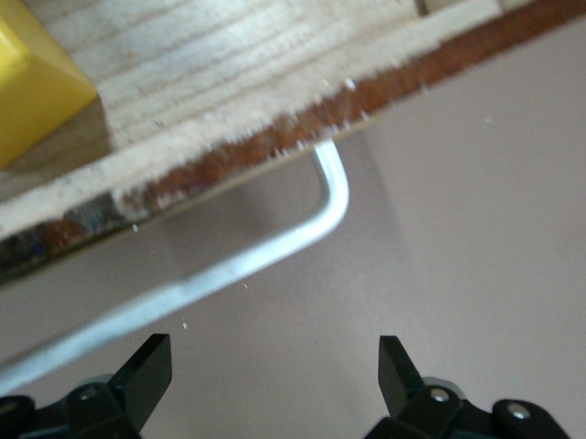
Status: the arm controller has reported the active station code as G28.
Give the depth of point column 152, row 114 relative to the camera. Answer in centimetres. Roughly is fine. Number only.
14

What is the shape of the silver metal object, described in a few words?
A long rod with a bent end

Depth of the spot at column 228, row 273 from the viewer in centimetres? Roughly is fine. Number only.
13

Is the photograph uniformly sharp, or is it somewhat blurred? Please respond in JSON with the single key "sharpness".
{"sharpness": "somewhat blurred"}

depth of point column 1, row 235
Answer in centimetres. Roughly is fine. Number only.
9

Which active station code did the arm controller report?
The arm controller reported the active station code G28.

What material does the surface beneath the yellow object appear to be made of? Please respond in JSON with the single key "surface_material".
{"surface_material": "wood"}

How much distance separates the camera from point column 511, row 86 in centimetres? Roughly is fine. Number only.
29

